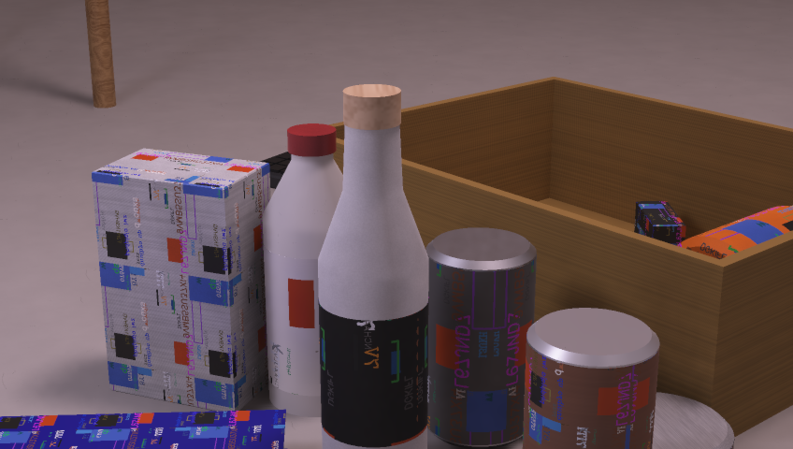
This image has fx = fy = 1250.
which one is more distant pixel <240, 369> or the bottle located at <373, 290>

Pixel <240, 369>.

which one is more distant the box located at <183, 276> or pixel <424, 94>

Pixel <424, 94>.

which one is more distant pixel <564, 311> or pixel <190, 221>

Pixel <190, 221>.

